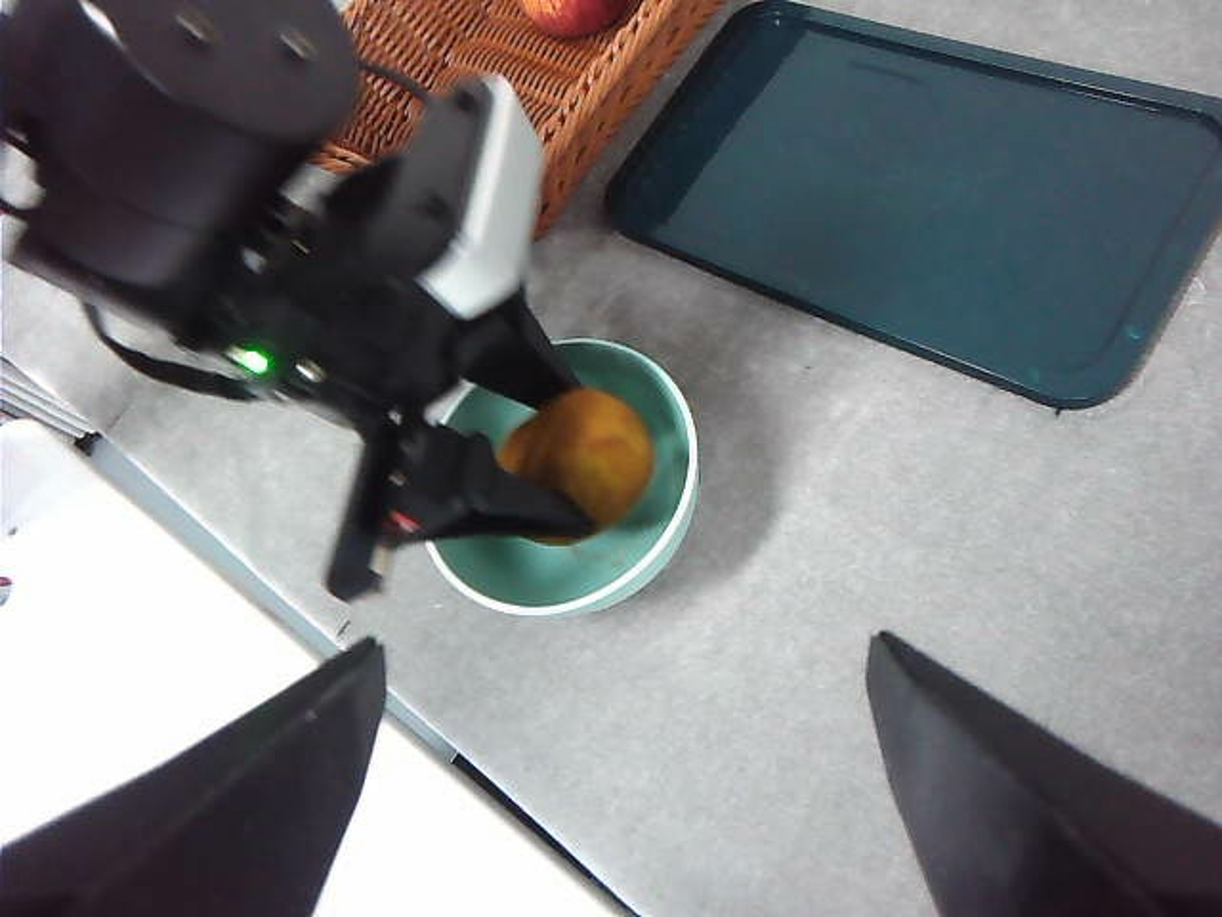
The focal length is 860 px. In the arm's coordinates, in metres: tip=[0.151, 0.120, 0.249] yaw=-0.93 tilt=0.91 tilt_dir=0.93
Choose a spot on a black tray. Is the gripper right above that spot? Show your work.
Black tray: at (919, 191)
Where the gripper would land: (832, 818)
Offset right in the image: about 0.068 m
Offset up in the image: about 0.271 m
Image right, in the arm's axes = (cos(yaw), sin(yaw)) = (cos(-0.93), sin(-0.93)) = (0.598, -0.802)
Image up, in the arm's axes = (-sin(yaw), cos(yaw)) = (0.802, 0.598)
Move = offset right * image right + offset up * image up = 0.068 * (0.598, -0.802) + 0.271 * (0.802, 0.598) = (0.258, 0.108) m
New position = tip + move = (0.151, 0.120) + (0.258, 0.108) = (0.409, 0.228) m
Length of the move = sqrt(0.258^2 + 0.108^2) = 0.280 m
Lined up (within 0.02 m)? 0.280 >= 0.02, so no
